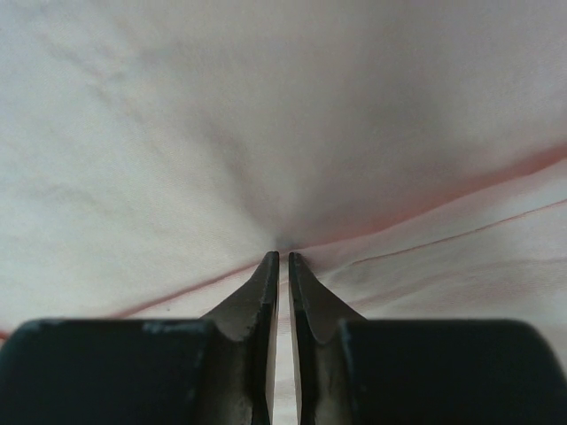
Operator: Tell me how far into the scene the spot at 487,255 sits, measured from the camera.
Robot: 12.9 cm
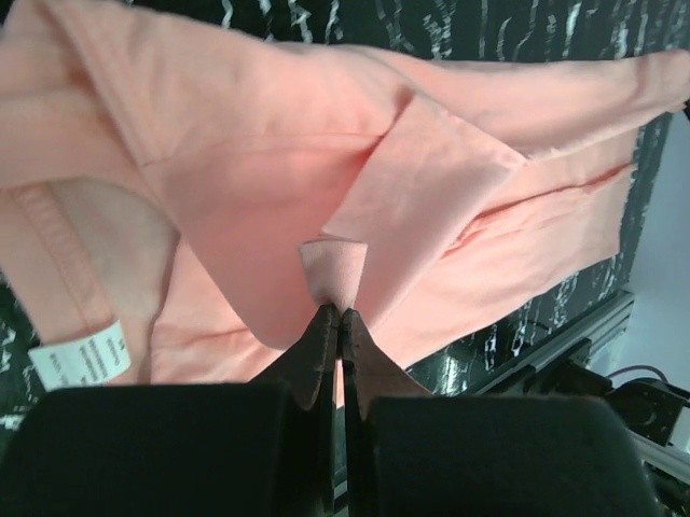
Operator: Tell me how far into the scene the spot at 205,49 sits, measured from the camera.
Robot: 17.5 cm
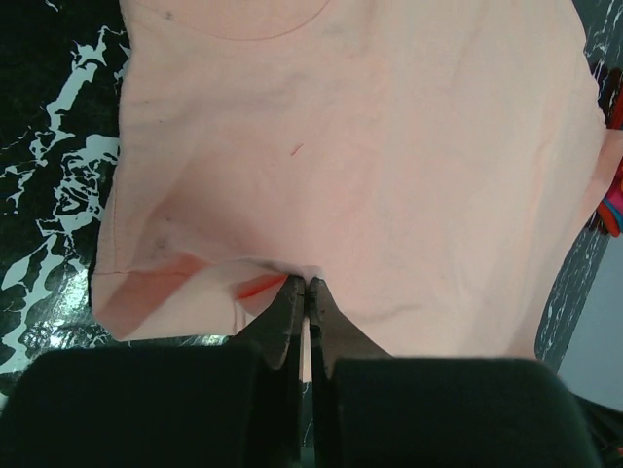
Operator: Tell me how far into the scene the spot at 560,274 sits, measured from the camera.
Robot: 61.5 cm
